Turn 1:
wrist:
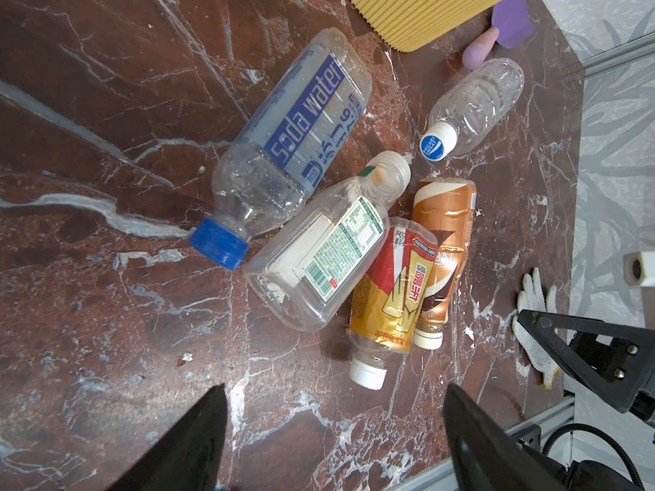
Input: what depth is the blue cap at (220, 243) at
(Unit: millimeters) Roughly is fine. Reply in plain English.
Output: 163 millimeters, roughly.
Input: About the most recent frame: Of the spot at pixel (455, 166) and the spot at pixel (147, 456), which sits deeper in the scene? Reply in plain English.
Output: The more distant is the spot at pixel (455, 166).
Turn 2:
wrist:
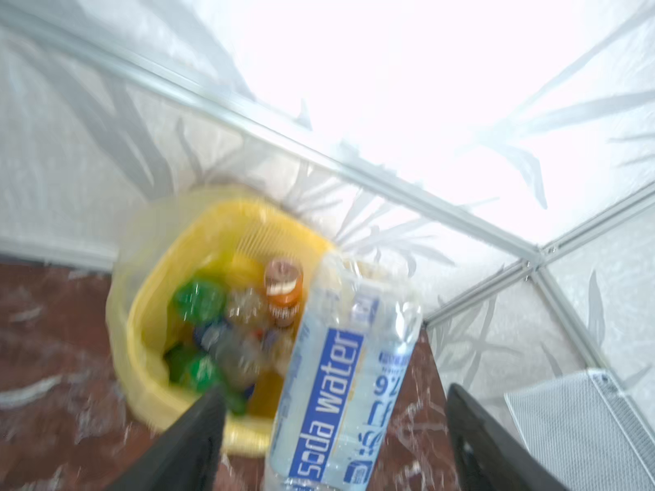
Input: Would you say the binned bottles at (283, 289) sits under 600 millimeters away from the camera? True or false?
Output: True.
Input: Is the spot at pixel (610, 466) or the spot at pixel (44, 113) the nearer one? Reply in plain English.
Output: Pretty sure it's the spot at pixel (44, 113).
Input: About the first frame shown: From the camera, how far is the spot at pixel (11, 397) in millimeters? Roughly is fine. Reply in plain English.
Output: Approximately 147 millimeters.
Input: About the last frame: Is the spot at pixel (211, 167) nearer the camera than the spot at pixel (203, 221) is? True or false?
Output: False.
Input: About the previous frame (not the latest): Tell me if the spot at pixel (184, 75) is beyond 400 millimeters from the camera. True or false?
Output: False.
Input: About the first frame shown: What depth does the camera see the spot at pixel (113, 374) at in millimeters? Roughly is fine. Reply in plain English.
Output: Estimated at 169 millimeters.
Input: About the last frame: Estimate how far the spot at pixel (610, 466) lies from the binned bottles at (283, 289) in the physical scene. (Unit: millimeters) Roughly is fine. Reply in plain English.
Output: Estimated: 690 millimeters.
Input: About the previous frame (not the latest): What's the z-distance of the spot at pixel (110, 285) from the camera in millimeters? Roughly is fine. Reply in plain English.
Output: About 167 millimeters.
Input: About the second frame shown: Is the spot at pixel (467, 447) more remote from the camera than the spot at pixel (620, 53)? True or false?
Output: False.
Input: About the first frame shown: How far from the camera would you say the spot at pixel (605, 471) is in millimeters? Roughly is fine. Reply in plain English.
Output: The camera is 352 millimeters from the spot at pixel (605, 471).
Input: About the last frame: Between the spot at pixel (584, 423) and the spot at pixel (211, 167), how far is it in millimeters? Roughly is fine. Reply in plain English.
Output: Somewhere around 839 millimeters.
